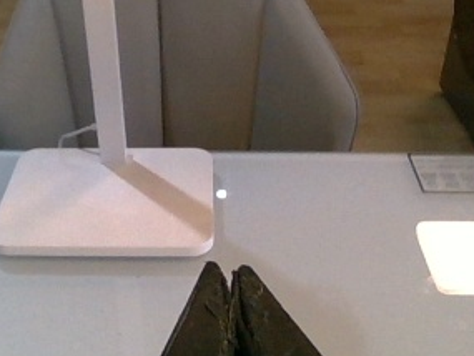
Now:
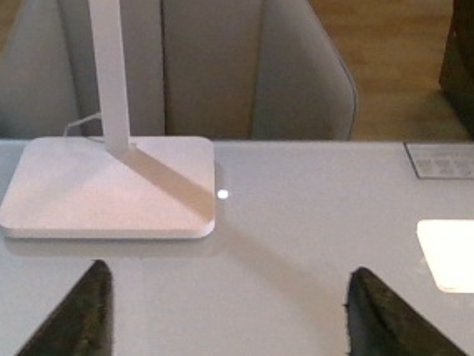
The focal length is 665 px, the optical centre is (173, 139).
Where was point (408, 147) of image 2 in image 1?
[412, 158]
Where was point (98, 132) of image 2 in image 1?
[94, 143]
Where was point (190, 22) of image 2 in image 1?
[188, 28]
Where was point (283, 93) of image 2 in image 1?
[283, 102]
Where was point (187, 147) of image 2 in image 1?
[184, 159]
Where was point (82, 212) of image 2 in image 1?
[77, 227]
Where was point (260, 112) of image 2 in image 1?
[260, 120]
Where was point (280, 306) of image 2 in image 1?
hidden
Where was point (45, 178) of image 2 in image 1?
[39, 192]
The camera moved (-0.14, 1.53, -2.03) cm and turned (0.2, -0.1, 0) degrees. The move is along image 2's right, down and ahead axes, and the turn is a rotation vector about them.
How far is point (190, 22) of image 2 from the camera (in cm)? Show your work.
Same point in image 1: (188, 28)
Lens distortion: small
Corrected for the turn = (188, 28) rotated by (-0.2, 0.1, 0) degrees = (189, 30)
Parallax in y = 30 − 22 = 8 px, too small to triangulate
Depth by eye ≈ 94.8 cm
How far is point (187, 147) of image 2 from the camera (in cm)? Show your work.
Same point in image 1: (184, 159)
Lens distortion: small
Corrected for the turn = (184, 159) rotated by (-0.2, 0.1, 0) degrees = (185, 161)
Parallax in y = 161 − 147 = 14 px
Pixels from centre = 161 − 139 = 22 px
Depth = (focal length × move down − pixels from centre × move ahead) / parallax = (665 × 1.53 − 22 × (-2.03)) / 14 = (1017.45 − (-44.66)) / 14 = 1062.11 / 14 = 75.9 cm
